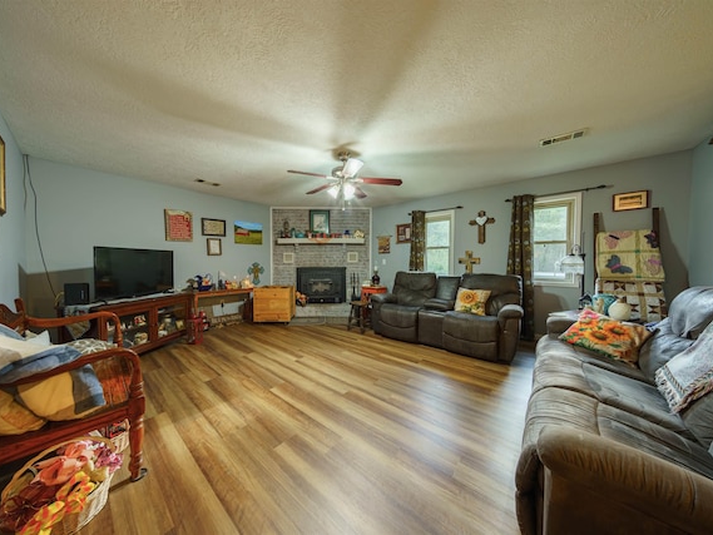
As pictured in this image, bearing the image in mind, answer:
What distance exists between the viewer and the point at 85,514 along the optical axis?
1027 millimetres

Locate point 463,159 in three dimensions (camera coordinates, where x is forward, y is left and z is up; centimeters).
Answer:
(294, -120, 123)

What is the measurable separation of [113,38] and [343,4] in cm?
122

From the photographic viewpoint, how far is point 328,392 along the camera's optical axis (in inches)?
85.4

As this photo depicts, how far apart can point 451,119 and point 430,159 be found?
827mm

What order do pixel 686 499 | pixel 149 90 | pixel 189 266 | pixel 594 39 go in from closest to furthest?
pixel 686 499
pixel 594 39
pixel 149 90
pixel 189 266

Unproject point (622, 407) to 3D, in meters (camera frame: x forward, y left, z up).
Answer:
(1.32, -1.30, -0.70)

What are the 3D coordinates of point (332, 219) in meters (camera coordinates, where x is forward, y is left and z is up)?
(5.25, 0.54, 1.00)

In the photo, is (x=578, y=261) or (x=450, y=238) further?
(x=450, y=238)

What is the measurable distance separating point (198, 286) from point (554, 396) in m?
4.37

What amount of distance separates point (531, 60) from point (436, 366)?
2.61 meters

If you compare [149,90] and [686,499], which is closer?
[686,499]

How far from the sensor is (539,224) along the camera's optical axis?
375 cm

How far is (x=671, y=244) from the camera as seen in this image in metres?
2.97

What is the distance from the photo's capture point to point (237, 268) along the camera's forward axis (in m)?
4.61

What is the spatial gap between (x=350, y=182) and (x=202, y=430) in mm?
2602

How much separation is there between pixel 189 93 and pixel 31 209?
2.67 metres

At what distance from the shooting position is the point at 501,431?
175cm

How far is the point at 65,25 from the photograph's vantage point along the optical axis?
114 cm

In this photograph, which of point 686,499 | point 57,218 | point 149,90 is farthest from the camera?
point 57,218

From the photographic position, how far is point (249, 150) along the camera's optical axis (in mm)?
2540

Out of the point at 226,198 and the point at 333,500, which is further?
the point at 226,198

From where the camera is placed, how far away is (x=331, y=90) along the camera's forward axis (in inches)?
65.7
